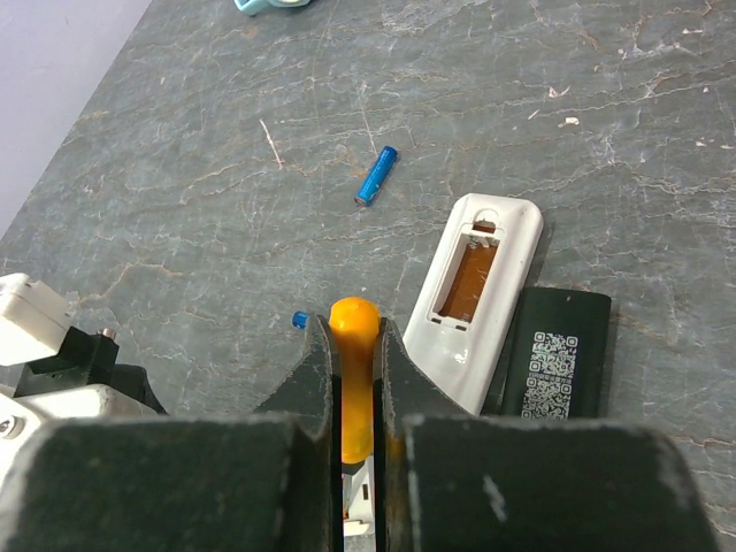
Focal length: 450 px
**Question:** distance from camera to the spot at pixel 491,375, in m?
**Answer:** 0.214 metres.

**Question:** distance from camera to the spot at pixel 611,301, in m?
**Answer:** 0.202 metres.

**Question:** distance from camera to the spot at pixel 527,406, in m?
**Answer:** 0.197 metres.

